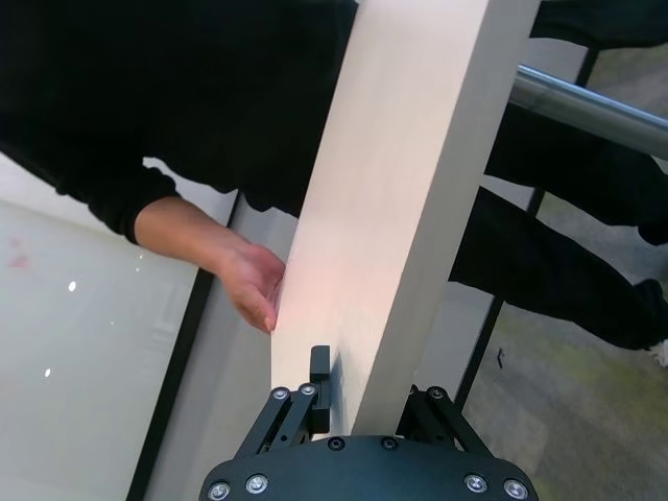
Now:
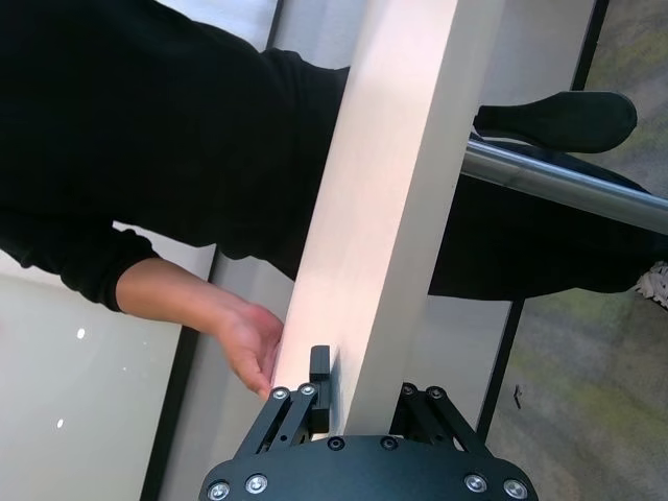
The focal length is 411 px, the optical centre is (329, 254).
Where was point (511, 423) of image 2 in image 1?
[493, 381]
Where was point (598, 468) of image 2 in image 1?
[567, 415]
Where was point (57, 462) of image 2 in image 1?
[74, 386]
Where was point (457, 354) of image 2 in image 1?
[448, 318]
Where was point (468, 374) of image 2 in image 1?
[456, 337]
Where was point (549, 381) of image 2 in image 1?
[531, 343]
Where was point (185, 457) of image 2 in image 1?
[191, 392]
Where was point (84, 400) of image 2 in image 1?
[101, 331]
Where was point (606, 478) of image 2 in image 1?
[573, 423]
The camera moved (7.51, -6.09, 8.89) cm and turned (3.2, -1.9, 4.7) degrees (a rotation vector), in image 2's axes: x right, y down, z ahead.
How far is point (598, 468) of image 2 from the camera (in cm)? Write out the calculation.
Match in image 1: (567, 415)
Lens distortion: small
Without the rotation = (567, 415) rotated by (-3.2, 1.9, -4.7) degrees = (605, 424)
Disparity in y = 424 - 468 = -44 px
Pixels from centre = 424 - 254 = 170 px
Depth = (focal length * move down - pixels from centre * move ahead) / disparity = (411 * (-6.09) - 170 * 8.89) / (-44) = (-2502.99 - 1511.3) / (-44) = -4014.29 / (-44) = 91.2 cm
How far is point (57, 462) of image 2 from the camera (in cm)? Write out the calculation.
Match in image 1: (74, 386)
Lens distortion: small
Without the rotation = (74, 386) rotated by (-3.2, 1.9, -4.7) degrees = (100, 429)
Disparity in x = 100 - 57 = 43 px
Pixels from centre = 100 - 329 = -229 px
Depth = (focal length * move right - pixels from centre * move ahead) / disparity = (411 * 7.51 - (-229) * 8.89) / 43 = (3086.61 - (-2035.81)) / 43 = 5122.42 / 43 = 119.1 cm
